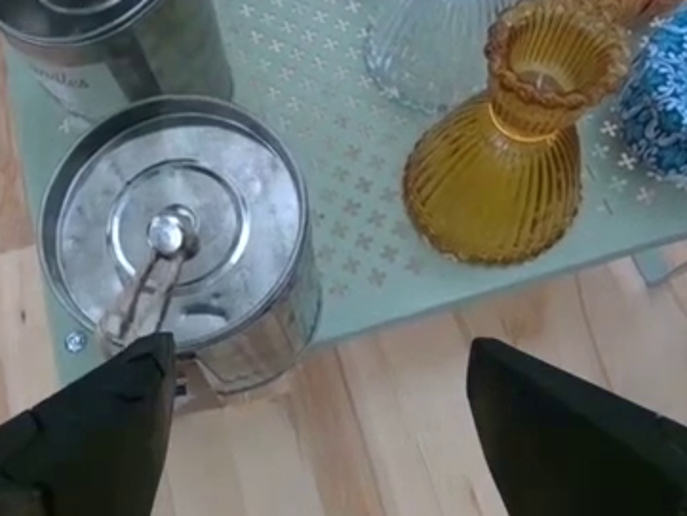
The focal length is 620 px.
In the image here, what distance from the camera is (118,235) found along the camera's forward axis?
6.34 inches

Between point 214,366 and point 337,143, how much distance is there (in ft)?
0.424

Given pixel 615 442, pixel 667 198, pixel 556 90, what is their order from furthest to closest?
pixel 667 198, pixel 556 90, pixel 615 442

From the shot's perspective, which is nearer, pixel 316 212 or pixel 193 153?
pixel 193 153

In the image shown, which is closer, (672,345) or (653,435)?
(653,435)

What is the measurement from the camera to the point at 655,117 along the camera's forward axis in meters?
0.229

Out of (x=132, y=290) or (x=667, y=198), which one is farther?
(x=667, y=198)

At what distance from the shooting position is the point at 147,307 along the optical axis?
15.2 centimetres

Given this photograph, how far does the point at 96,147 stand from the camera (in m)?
0.164

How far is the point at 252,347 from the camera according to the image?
16.6cm

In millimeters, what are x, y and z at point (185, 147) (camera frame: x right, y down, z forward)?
(-44, -30, 166)

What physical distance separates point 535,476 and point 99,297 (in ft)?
0.365

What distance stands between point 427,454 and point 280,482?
0.088 metres

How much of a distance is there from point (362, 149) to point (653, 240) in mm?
118

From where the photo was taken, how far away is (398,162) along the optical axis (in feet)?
0.864

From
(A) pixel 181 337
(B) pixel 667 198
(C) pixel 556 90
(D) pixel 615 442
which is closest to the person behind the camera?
(D) pixel 615 442

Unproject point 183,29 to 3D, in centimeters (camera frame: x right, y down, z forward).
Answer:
(-5.4, -7.7, 20.2)

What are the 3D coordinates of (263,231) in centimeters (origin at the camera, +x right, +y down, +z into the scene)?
(-2.1, -0.7, 16.0)

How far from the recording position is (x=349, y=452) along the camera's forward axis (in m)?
0.370

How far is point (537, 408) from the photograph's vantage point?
87mm

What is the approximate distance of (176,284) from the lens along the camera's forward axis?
154mm

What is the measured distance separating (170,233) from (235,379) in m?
0.054

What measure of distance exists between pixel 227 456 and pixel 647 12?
308 mm
